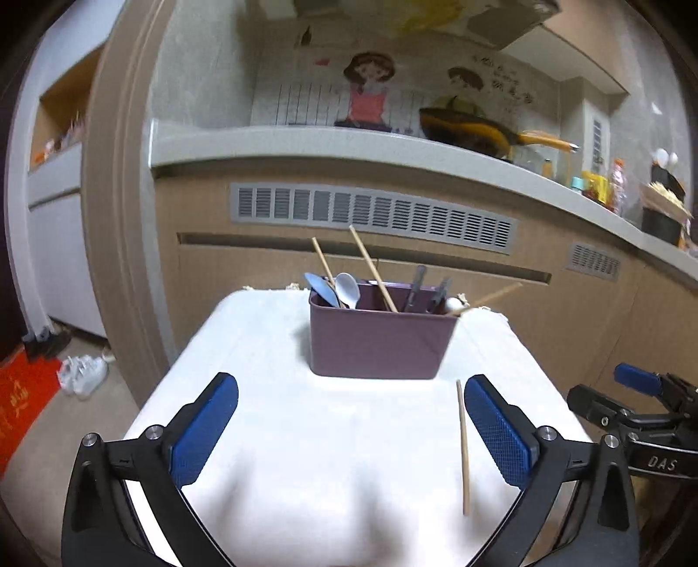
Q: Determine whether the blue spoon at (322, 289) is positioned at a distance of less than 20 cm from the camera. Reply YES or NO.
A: NO.
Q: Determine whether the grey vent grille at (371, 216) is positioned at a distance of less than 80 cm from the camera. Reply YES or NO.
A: YES.
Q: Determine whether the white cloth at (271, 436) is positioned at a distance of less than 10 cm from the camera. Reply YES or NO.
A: NO.
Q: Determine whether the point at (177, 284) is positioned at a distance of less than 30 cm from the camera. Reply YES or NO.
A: NO.
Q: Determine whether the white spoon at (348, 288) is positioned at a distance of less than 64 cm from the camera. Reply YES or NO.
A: YES.
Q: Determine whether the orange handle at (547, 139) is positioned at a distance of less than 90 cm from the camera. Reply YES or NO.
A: YES.
